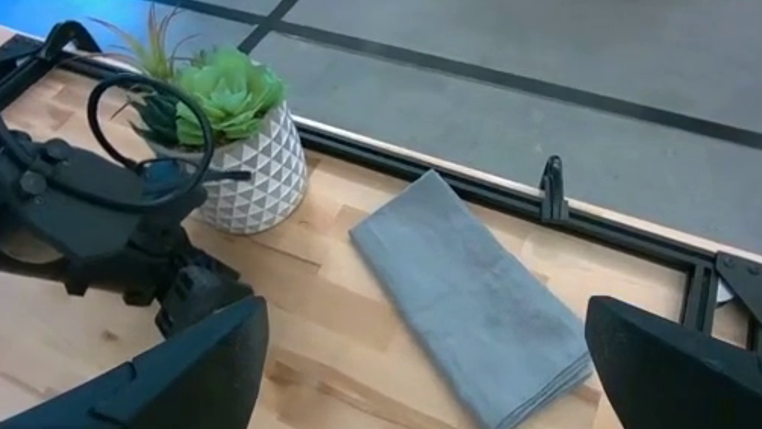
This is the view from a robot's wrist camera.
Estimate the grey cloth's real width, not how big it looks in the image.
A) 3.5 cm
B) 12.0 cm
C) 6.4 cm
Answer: B
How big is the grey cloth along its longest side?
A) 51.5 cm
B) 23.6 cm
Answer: B
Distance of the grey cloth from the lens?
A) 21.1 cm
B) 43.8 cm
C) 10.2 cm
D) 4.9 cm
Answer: B
